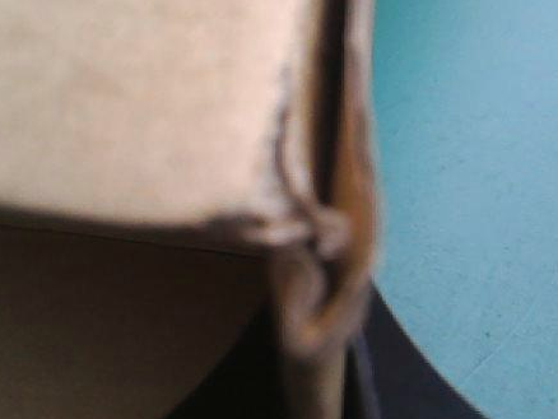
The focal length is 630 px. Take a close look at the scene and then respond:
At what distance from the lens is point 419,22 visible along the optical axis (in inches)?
13.25

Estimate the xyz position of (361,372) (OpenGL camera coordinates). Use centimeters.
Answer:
(1.1, -2.2, -8.7)

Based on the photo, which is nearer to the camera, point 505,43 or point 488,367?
point 488,367

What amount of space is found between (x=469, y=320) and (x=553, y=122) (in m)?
0.11

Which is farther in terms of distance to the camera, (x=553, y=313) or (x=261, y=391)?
(x=553, y=313)

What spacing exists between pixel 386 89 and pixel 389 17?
53mm

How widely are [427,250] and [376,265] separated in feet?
0.08

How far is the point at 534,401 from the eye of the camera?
9.32 inches

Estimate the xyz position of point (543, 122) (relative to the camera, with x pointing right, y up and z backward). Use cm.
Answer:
(12.9, 4.2, -29.8)

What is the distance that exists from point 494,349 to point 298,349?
0.18 m

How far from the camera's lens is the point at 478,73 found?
316 mm

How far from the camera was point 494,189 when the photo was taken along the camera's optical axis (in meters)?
0.28

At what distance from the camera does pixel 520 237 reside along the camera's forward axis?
0.27m

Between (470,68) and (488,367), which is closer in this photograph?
(488,367)

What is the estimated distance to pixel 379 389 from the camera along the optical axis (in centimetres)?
8.1

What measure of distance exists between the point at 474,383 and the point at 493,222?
0.233 feet

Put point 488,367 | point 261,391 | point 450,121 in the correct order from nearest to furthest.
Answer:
point 261,391
point 488,367
point 450,121

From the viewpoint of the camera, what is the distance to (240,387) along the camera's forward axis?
82 mm

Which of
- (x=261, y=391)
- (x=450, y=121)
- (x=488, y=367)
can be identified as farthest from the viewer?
(x=450, y=121)

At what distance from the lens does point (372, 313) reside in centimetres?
10.3

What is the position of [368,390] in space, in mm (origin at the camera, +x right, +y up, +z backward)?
(11, -23, -81)

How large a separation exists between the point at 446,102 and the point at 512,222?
7.1cm

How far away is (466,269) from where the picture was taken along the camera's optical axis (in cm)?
26.4
